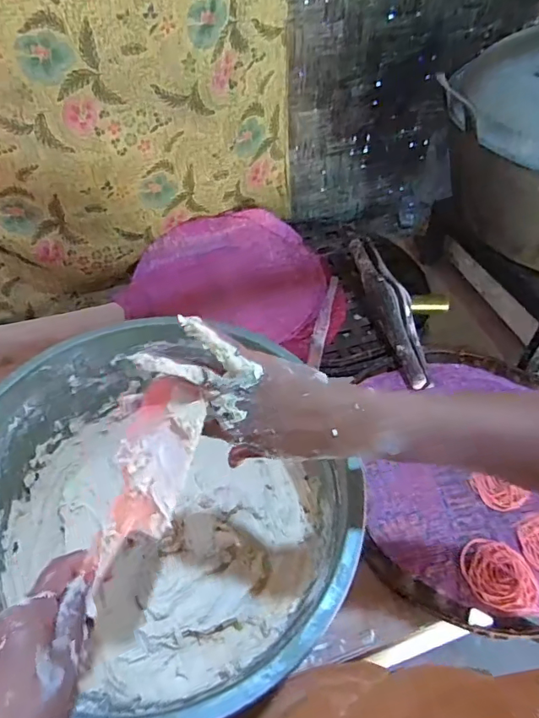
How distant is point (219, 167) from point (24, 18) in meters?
0.350

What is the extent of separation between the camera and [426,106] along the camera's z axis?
3.358 ft

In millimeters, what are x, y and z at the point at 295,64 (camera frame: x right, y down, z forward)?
(45, -550, 878)

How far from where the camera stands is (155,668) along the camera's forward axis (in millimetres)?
466

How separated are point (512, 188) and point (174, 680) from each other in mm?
686

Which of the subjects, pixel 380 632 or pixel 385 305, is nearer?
pixel 380 632

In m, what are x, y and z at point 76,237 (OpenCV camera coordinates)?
(-0.347, -0.218, 0.832)

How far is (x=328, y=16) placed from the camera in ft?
2.729

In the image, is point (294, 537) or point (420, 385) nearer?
point (294, 537)

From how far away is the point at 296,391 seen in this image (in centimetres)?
35.6

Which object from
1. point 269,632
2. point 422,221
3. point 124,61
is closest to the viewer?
point 269,632

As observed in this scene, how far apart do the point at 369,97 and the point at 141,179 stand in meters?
0.518

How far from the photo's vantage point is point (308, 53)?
870 mm

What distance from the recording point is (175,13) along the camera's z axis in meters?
0.645

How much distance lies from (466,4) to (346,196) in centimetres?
41.0

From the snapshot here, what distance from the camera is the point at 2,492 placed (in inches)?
20.92

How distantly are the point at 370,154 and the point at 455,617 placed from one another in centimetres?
92.0

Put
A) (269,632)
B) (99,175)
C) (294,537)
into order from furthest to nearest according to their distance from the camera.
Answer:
1. (99,175)
2. (294,537)
3. (269,632)

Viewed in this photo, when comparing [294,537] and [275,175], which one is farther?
[275,175]

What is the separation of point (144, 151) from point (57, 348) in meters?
0.381

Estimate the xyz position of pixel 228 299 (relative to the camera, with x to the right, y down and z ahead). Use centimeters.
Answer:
(-7.3, -10.2, 81.1)

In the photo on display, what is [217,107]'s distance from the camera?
76.8 cm

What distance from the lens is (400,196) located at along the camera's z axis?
45.61 inches
